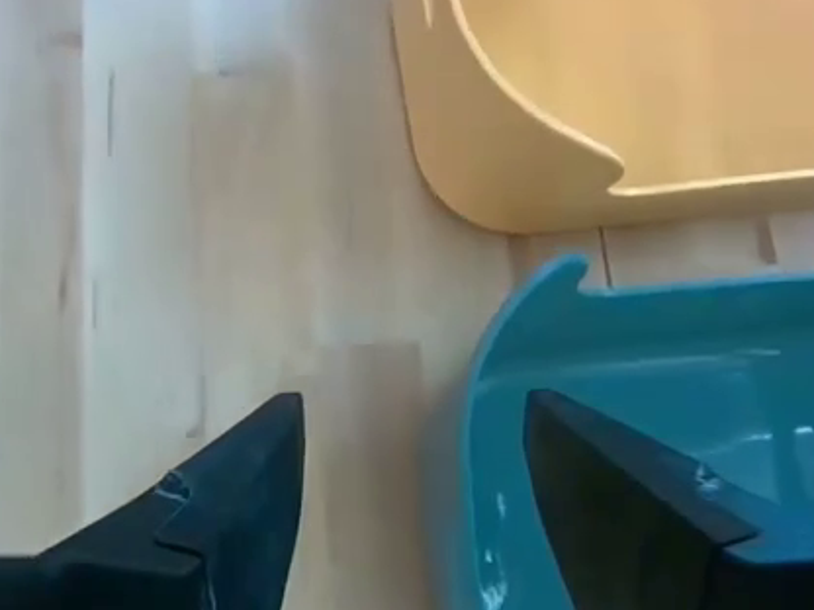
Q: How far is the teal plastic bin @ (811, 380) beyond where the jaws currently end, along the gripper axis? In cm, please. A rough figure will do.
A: 15 cm
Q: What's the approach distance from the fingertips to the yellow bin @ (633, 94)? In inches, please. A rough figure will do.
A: 9 in
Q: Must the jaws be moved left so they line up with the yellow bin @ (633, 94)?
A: No
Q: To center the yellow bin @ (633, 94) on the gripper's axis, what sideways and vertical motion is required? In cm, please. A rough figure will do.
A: Right by 11 cm and up by 5 cm
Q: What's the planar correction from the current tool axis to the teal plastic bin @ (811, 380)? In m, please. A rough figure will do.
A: Right by 0.18 m and down by 0.07 m
